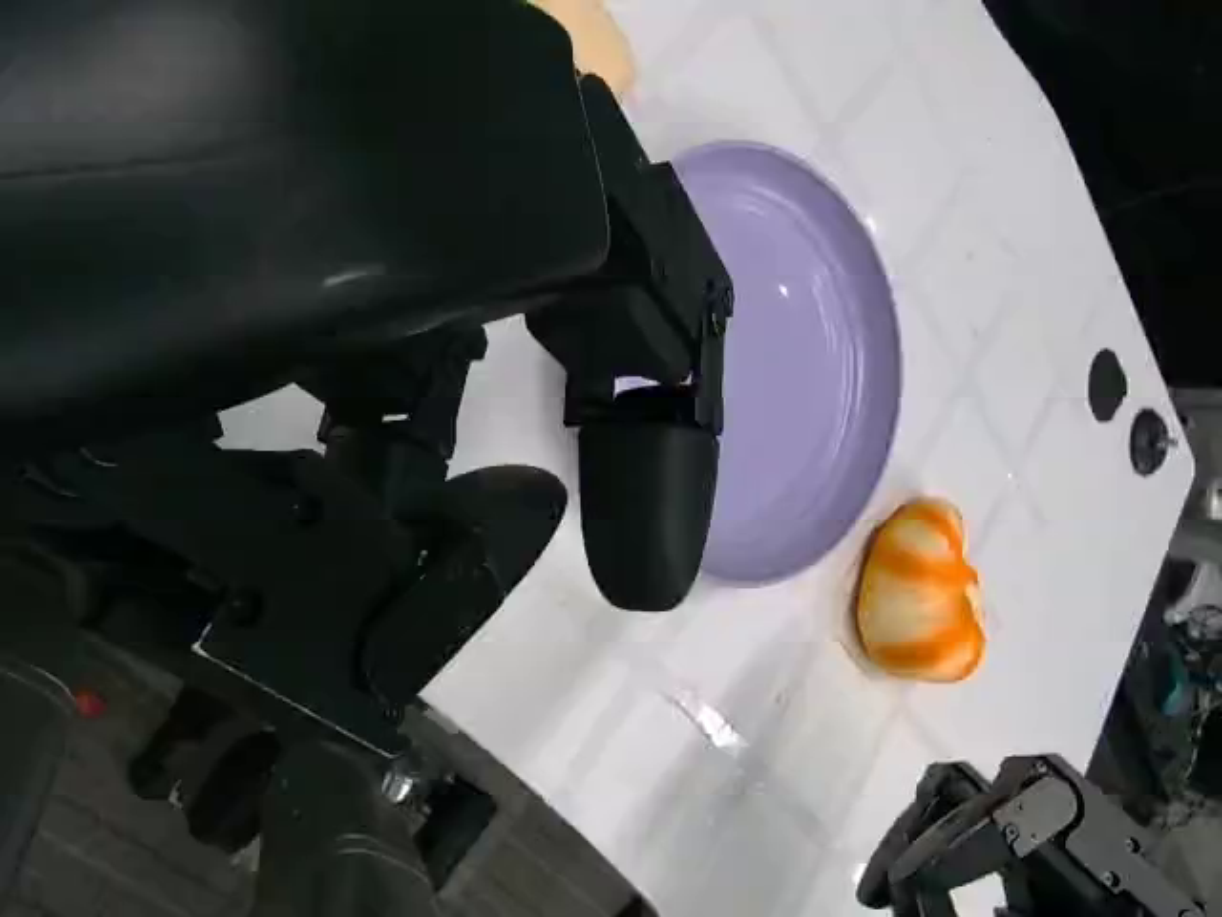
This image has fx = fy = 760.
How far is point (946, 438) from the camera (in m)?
0.463
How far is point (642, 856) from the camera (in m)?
0.338
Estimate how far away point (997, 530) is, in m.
0.498
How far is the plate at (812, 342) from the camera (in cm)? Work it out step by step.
Physical size ≈ 19.7 cm
Opposite edges: (780, 150), (809, 566)
Apparent size = √((809 - 780)² + (566 - 150)²) = 417 px
Depth = focal length · physical size / apparent size = 760 · 19.7 / 417 = 35.9 cm
